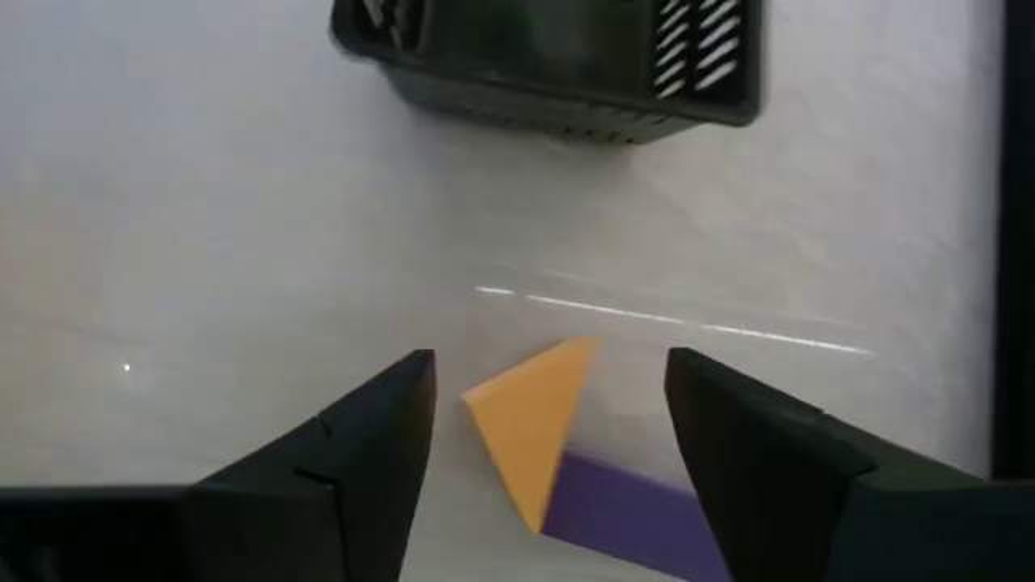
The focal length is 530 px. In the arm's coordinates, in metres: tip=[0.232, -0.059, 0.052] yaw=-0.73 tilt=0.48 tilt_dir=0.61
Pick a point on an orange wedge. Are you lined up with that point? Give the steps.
Orange wedge: pixel (532, 424)
Where the gripper would land: (535, 369)
Gap right in the picture ≈ -0.001 m
Gap up in the picture ≈ -0.014 m
Picture right, in the arm's axes = (cos(yaw), sin(yaw)) = (cos(-0.73), sin(-0.73)) = (0.745, -0.667)
Picture up, in the arm's axes = (-sin(yaw), cos(yaw)) = (0.667, 0.745)
Move = gap right × picture right + gap up × picture up = -0.001 × (0.745, -0.667) + (-0.014) × (0.667, 0.745) = (-0.010, -0.010) m
Goal = tip + move = (0.232, -0.059) + (-0.010, -0.010) = (0.222, -0.069) m
Length of the move = √((-0.010)² + (-0.010)²) = 0.014 m
Lined up (within 0.02 m)? 0.014 < 0.02, so yes
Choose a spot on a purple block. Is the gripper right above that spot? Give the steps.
Purple block: pixel (634, 516)
Where the gripper would land: (535, 369)
Gap right in the picture ≈ 0.036 m
Gap up in the picture ≈ -0.048 m
Picture right, in the arm's axes = (cos(yaw), sin(yaw)) = (cos(-0.73), sin(-0.73)) = (0.745, -0.667)
Picture up, in the arm's axes = (-sin(yaw), cos(yaw)) = (0.667, 0.745)
Move = gap right × picture right + gap up × picture up = 0.036 × (0.745, -0.667) + (-0.048) × (0.667, 0.745) = (-0.005, -0.060) m
Goal = tip + move = (0.232, -0.059) + (-0.005, -0.060) = (0.227, -0.119) m
Length of the move = √((-0.005)² + (-0.060)²) = 0.060 m
Lined up (within 0.02 m)? 0.060 ≥ 0.02, so no
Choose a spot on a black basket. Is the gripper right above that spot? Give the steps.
Black basket: pixel (550, 63)
Where the gripper would land: (535, 369)
Gap right in the picture ≈ 0.011 m
Gap up in the picture ≈ 0.106 m
Picture right, in the arm's axes = (cos(yaw), sin(yaw)) = (cos(-0.73), sin(-0.73)) = (0.745, -0.667)
Picture up, in the arm's axes = (-sin(yaw), cos(yaw)) = (0.667, 0.745)
Move = gap right × picture right + gap up × picture up = 0.011 × (0.745, -0.667) + 0.106 × (0.667, 0.745) = (0.079, 0.072) m
Goal = tip + move = (0.232, -0.059) + (0.079, 0.072) = (0.311, 0.013) m
Length of the move = √(0.079² + 0.072²) = 0.107 m
Lined up (within 0.02 m)? 0.107 ≥ 0.02, so no
